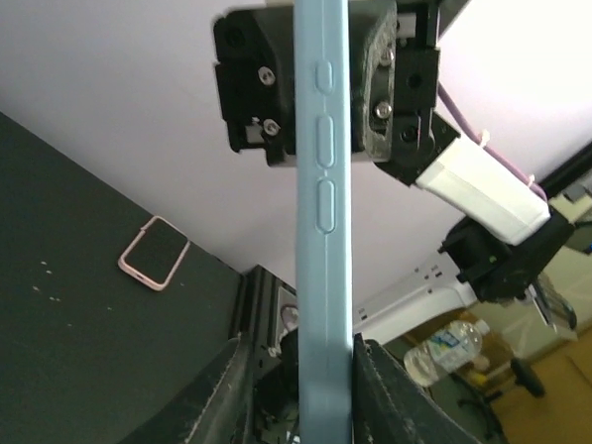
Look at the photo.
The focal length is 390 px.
Query: Any idea how far the point at x=155, y=82 is from the point at x=258, y=306, in mm? Tell me briefly.
Result: Just about 425 mm.
Query: Tell me the distance from the camera to the point at x=371, y=405. Answer in mm. Tell me briefly.
Result: It's roughly 73 mm from the lens.
Query: Between the point at x=258, y=306 and the point at x=557, y=269, what's closest to the camera? Tell me briefly.
Result: The point at x=258, y=306, I think.
Query: From where this photo was taken, how far away is the point at x=3, y=16, in mm? Tell me briefly.
Result: It's about 598 mm away.
